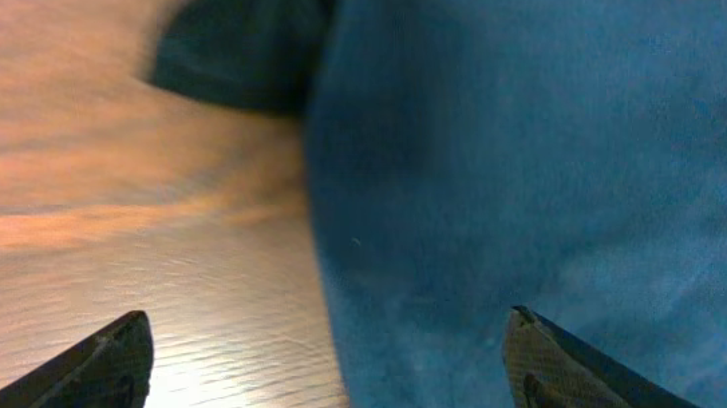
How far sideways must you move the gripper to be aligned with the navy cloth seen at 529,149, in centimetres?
Right: 8.8 centimetres

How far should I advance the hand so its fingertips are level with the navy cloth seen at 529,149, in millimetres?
106 millimetres

